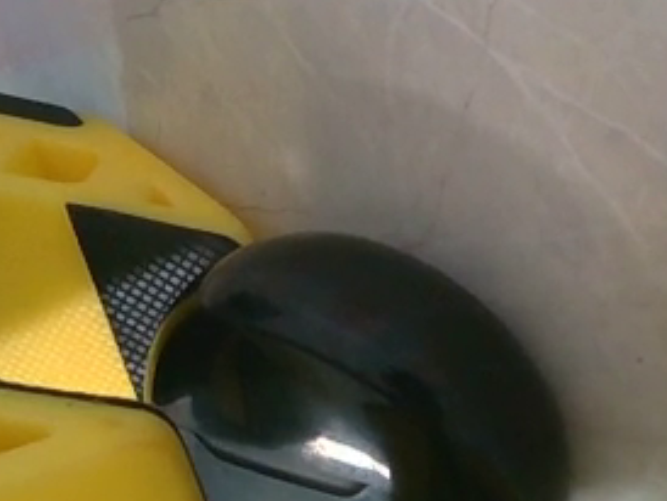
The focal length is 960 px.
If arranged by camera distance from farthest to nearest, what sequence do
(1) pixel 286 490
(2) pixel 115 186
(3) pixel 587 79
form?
(2) pixel 115 186, (1) pixel 286 490, (3) pixel 587 79

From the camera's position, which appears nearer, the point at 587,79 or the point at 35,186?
the point at 587,79

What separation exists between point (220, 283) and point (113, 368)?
33 mm

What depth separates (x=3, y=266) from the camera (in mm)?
118

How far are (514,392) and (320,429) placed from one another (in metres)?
0.019

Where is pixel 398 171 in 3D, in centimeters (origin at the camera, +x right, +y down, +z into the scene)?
(0.7, -0.8, 10.0)

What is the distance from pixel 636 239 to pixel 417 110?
0.026 metres

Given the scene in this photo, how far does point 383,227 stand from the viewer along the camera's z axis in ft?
0.346

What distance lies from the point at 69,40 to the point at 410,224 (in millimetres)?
64

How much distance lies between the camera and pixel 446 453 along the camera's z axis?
3.35 inches

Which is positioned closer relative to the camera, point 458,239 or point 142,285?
point 458,239

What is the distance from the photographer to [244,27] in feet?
0.356

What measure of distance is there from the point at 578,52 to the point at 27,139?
77mm

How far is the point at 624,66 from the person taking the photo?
75 mm

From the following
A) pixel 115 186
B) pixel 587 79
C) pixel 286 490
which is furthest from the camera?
pixel 115 186

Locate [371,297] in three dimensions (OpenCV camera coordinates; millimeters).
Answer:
(4, 4, 90)

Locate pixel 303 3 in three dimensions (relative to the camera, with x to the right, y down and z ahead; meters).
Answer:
(-0.003, -0.026, 0.100)

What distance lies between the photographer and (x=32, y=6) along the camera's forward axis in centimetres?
14.2

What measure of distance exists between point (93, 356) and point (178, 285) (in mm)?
16

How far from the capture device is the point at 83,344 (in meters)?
0.123

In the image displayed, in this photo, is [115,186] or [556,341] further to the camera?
[115,186]

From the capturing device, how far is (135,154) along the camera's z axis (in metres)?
0.130

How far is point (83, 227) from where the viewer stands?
0.115m
